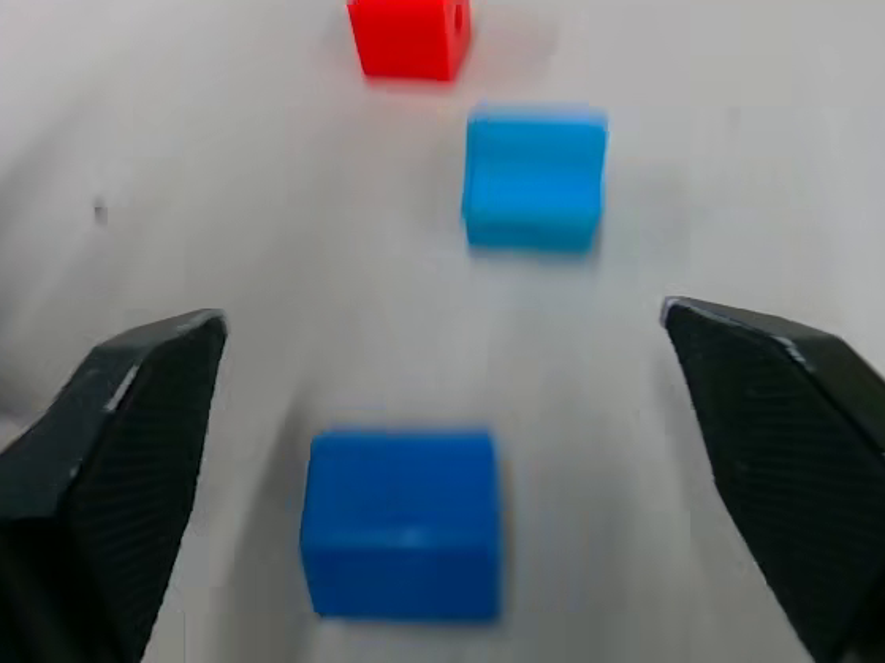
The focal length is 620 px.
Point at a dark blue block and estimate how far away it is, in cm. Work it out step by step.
Location: (402, 524)
Edges: (301, 526), (502, 526)
Apparent size = 502 − 301 = 201 px
True size ≈ 3.1 cm
Distance from the camera = focal length × true size ÷ apparent size = 620 × 3.1 ÷ 201 = 9.6 cm
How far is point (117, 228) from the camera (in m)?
0.169
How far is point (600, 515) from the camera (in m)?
0.105
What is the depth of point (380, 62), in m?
0.190
